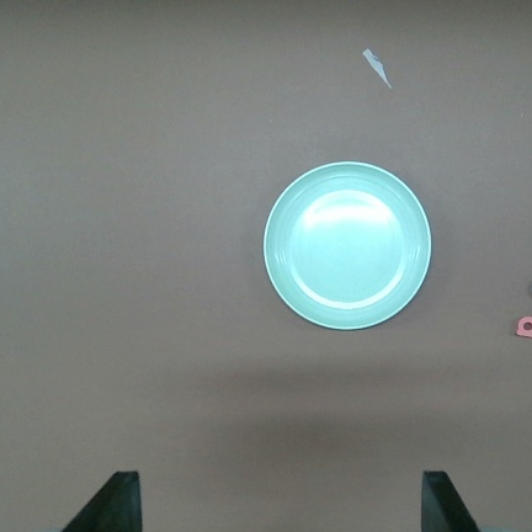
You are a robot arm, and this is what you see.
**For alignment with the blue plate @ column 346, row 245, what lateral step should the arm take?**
right 5.0 cm

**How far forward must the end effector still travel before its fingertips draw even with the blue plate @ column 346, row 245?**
42.6 cm

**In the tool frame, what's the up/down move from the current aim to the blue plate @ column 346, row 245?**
up 9.2 cm

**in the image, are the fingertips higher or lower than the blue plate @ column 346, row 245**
lower

